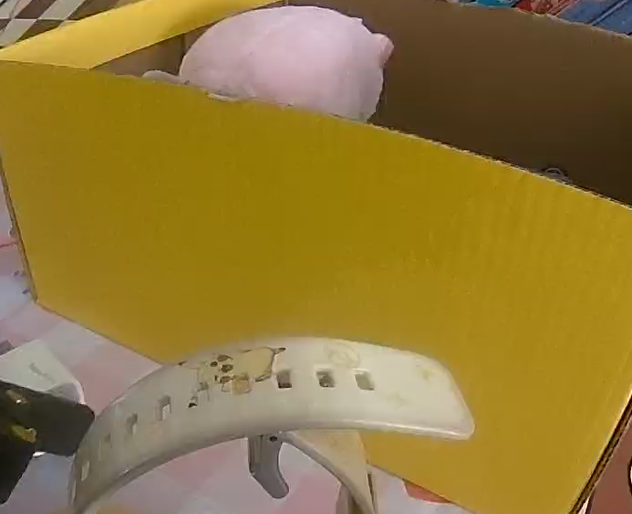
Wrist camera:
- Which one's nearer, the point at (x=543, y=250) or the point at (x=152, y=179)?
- The point at (x=543, y=250).
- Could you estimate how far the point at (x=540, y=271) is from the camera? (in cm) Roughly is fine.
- 16 cm.
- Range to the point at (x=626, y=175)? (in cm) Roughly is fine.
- 33 cm.
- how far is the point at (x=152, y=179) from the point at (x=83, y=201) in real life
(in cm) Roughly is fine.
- 4 cm.
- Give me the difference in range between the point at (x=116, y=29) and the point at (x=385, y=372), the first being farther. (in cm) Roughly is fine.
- 17 cm.
